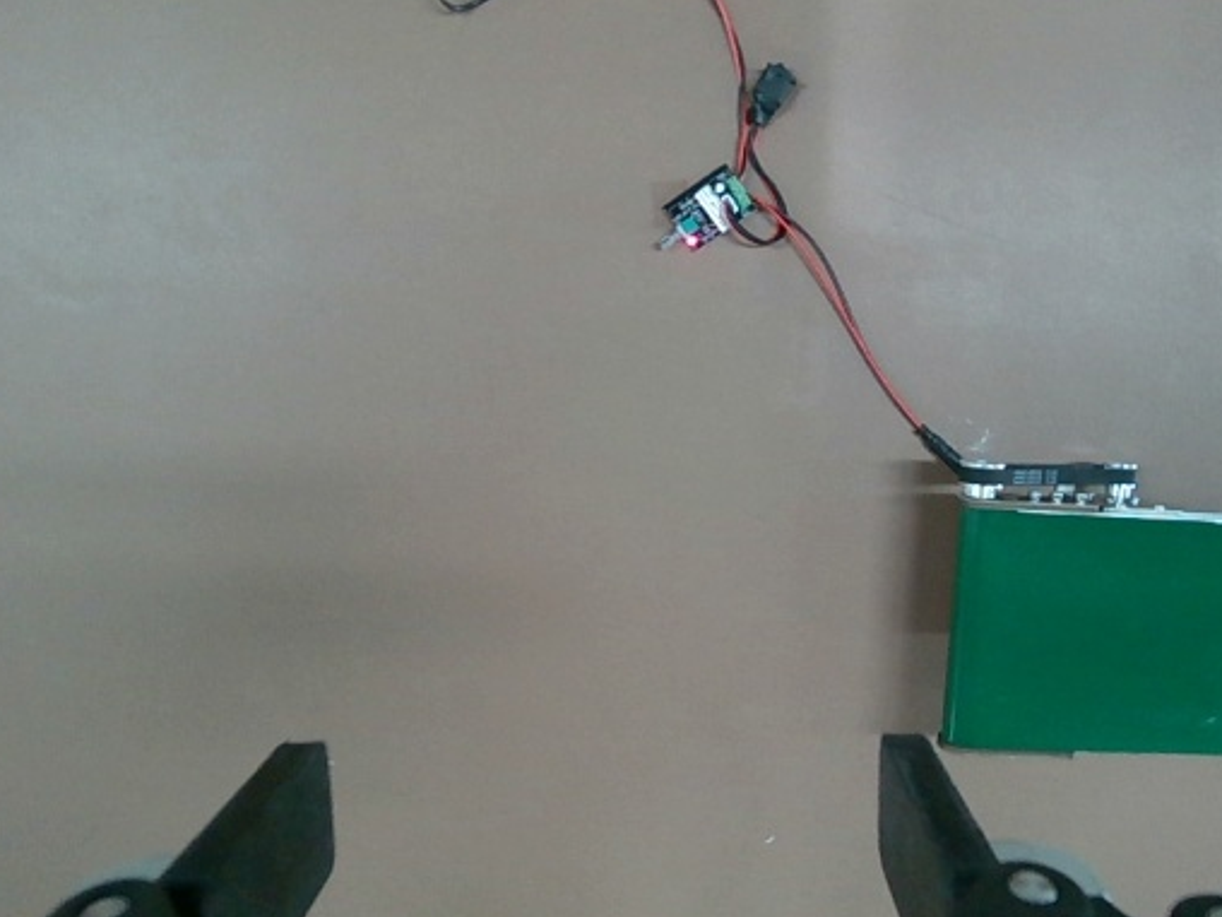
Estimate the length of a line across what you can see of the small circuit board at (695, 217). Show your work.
Actual span ≈ 6.6 cm
Edges: (658, 243), (744, 185)
Apparent span = √((744 - 658)² + (243 - 185)²) = 104 px
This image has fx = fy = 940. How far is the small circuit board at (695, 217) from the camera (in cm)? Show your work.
Distance = focal length · actual span / apparent span = 940 · 6.6 / 104 = 59.7 cm
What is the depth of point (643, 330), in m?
0.61
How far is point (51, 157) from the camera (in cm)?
59.1
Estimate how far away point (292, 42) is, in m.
0.59
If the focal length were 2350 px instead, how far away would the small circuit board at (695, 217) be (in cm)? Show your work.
Distance = focal length · actual span / apparent span = 2350 · 6.6 / 104 = 149.1 cm
